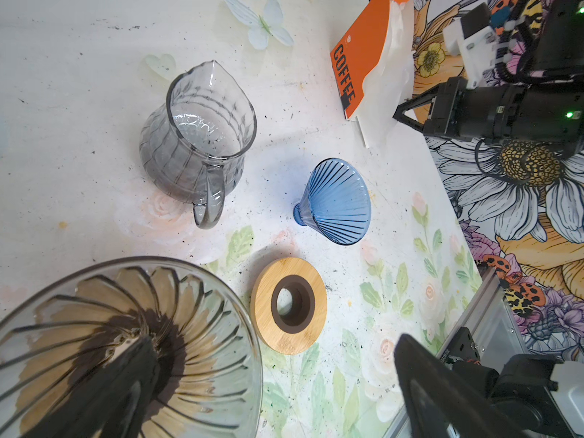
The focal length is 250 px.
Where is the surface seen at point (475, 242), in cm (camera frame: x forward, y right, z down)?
(65.4, 45.9, 5.4)

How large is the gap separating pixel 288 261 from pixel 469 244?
0.590m

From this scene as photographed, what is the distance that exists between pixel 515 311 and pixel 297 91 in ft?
2.341

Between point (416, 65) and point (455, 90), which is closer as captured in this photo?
point (455, 90)

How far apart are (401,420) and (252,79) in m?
0.517

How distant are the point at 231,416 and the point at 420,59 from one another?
2.416 ft

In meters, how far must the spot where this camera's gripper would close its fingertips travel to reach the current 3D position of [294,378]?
0.246

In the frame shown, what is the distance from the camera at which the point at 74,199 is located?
0.700 ft

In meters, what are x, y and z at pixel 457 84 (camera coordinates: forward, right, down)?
(0.303, 0.197, -0.151)

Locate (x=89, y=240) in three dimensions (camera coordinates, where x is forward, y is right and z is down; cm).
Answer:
(21.5, -18.6, 1.9)

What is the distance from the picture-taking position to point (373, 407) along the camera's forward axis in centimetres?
36.2

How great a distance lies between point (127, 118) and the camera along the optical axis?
0.817 ft

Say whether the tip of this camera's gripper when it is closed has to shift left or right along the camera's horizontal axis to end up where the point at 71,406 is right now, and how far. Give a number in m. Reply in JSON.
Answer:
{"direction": "left", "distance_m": 0.048}

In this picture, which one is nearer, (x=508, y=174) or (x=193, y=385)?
(x=193, y=385)

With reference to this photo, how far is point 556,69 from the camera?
259 mm

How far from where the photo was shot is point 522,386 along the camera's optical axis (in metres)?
0.341

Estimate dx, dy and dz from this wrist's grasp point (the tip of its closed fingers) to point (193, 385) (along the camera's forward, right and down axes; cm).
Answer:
(3.4, -4.5, 3.5)

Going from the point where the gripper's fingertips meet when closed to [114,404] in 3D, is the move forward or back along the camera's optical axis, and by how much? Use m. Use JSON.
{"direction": "back", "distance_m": 0.026}

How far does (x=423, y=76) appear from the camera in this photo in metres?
0.607

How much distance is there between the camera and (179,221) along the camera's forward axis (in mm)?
261

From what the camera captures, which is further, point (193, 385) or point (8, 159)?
point (8, 159)

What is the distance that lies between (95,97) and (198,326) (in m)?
0.251

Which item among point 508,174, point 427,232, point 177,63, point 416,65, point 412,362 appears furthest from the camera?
point 416,65

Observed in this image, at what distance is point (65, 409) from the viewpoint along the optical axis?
59 millimetres

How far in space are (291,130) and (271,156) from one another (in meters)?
0.059

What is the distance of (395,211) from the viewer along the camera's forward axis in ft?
1.544

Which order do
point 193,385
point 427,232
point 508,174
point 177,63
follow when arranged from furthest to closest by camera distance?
point 508,174 → point 427,232 → point 177,63 → point 193,385
